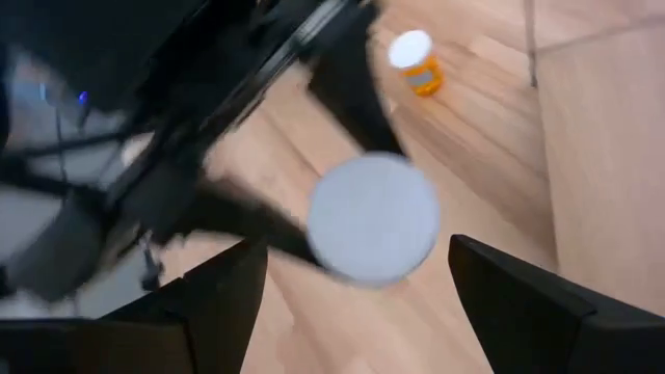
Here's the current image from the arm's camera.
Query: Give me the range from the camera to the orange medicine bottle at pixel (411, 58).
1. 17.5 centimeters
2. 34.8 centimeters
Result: 2
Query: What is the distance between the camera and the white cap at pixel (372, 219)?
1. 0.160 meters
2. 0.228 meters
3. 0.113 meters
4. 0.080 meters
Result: 3
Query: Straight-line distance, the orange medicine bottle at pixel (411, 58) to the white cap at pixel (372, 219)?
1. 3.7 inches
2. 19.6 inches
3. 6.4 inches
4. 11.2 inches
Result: 4
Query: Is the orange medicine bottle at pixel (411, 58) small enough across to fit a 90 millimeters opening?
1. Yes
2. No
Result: 1
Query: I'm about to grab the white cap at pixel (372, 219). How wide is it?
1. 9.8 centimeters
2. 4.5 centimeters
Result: 2
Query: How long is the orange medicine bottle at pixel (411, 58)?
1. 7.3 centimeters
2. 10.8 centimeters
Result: 1
